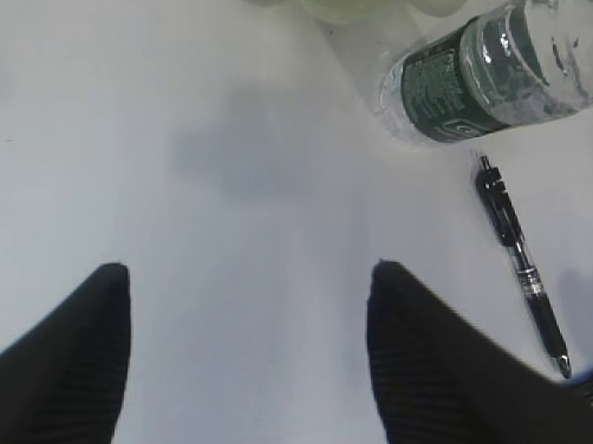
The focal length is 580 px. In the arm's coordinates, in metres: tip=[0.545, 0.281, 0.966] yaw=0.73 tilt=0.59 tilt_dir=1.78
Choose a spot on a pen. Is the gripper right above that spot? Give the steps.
Pen: at (490, 185)
Where the gripper would land: (127, 261)
Error right in the picture ≈ 0.224 m
Error up in the picture ≈ 0.045 m
Picture right, in the arm's axes = (cos(yaw), sin(yaw)) = (cos(0.73), sin(0.73)) = (0.745, 0.667)
Picture up, in the arm's axes = (-sin(yaw), cos(yaw)) = (-0.667, 0.745)
Move = error right × picture right + error up × picture up = 0.224 × (0.745, 0.667) + 0.045 × (-0.667, 0.745) = (0.137, 0.183) m
Goal = tip + move = (0.545, 0.281) + (0.137, 0.183) = (0.682, 0.464) m
Length of the move = √(0.137² + 0.183²) = 0.229 m
Lined up (within 0.02 m)? 0.229 ≥ 0.02, so no
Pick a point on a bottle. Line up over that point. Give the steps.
Bottle: at (535, 61)
Where the gripper would land: (127, 261)
Error right in the picture ≈ 0.158 m
Error up in the picture ≈ 0.089 m
Picture right, in the arm's axes = (cos(yaw), sin(yaw)) = (cos(0.73), sin(0.73)) = (0.745, 0.667)
Picture up, in the arm's axes = (-sin(yaw), cos(yaw)) = (-0.667, 0.745)
Move = error right × picture right + error up × picture up = 0.158 × (0.745, 0.667) + 0.089 × (-0.667, 0.745) = (0.058, 0.172) m
Goal = tip + move = (0.545, 0.281) + (0.058, 0.172) = (0.603, 0.453) m
Length of the move = √(0.058² + 0.172²) = 0.182 m
Lined up to begin with (within 0.02 m)? 0.182 ≥ 0.02, so no
